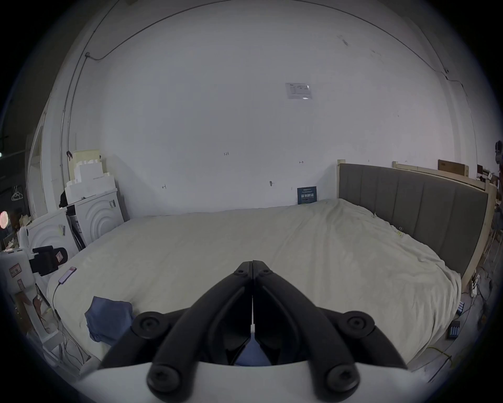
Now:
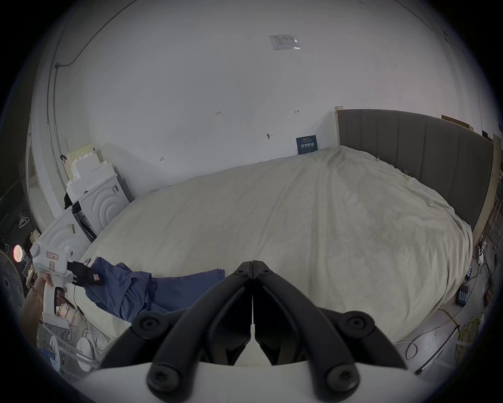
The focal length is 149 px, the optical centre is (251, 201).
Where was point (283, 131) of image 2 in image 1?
[285, 180]
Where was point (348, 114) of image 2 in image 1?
[350, 168]
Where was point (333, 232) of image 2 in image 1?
[326, 292]
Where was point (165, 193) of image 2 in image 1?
[162, 223]
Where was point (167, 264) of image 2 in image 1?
[159, 302]
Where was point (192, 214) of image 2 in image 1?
[188, 254]
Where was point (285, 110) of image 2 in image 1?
[290, 160]
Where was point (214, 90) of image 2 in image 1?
[226, 130]
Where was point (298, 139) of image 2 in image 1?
[299, 189]
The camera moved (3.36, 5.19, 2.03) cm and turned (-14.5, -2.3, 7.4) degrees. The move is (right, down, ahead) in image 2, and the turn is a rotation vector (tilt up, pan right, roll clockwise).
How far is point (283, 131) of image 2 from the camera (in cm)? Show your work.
In image 1: (285, 180)
Lens distortion: too large to triangulate
Estimated depth ≈ 109.2 cm
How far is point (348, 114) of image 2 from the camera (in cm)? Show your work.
In image 1: (350, 168)
Lens distortion: too large to triangulate
Estimated depth ≈ 75.5 cm
